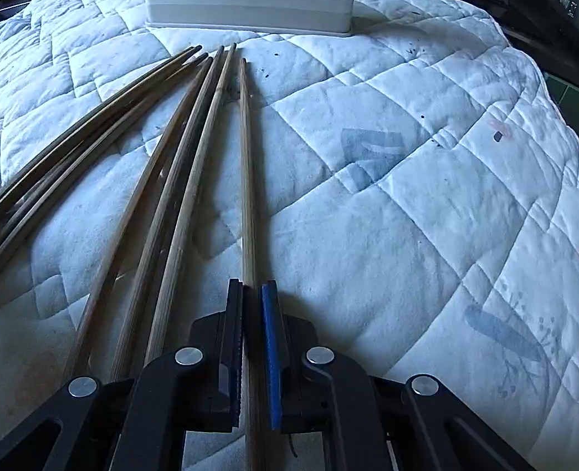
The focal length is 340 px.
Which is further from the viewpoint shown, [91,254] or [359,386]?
[91,254]

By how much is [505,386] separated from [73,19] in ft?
1.582

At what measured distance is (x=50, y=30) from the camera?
0.261 meters

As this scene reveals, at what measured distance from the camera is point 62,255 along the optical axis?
127mm

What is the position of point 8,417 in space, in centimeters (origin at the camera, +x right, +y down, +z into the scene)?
(-10.6, 7.6, 8.5)

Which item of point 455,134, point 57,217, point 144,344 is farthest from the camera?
point 455,134

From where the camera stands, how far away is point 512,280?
0.467ft

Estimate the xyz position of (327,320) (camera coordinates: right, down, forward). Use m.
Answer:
(0.015, 0.032, 0.127)

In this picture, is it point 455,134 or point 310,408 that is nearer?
point 310,408

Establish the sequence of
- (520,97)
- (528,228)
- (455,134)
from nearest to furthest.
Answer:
1. (528,228)
2. (455,134)
3. (520,97)

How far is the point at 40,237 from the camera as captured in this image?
130 mm

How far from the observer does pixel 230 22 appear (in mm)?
248

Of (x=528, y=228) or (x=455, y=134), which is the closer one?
(x=528, y=228)

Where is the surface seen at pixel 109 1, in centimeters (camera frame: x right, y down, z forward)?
(-21.3, -28.4, 30.0)

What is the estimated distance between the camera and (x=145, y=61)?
0.709 feet

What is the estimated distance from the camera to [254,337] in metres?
0.113

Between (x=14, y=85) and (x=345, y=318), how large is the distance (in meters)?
0.306

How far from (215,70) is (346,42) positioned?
119 millimetres

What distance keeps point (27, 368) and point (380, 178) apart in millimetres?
185

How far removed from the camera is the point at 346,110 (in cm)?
19.7

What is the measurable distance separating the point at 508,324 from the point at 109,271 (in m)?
0.176

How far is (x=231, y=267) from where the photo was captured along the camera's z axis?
136mm

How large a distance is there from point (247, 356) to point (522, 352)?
0.400ft
